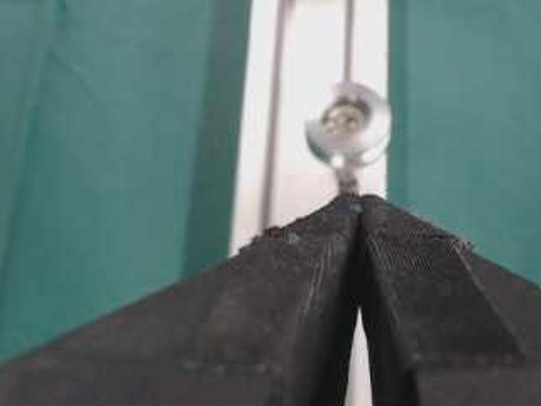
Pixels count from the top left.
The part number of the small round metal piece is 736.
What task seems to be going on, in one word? Gripping
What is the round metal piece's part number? Part number 736
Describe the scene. Two dark gripper fingers come together at their tips near a small, shiny round metal part. Behind it, a pale metallic strip with grooves runs across a teal surface. The picture is rather blurry.
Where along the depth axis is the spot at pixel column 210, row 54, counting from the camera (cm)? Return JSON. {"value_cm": 48.7}
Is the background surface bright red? No, the background surface is teal green.
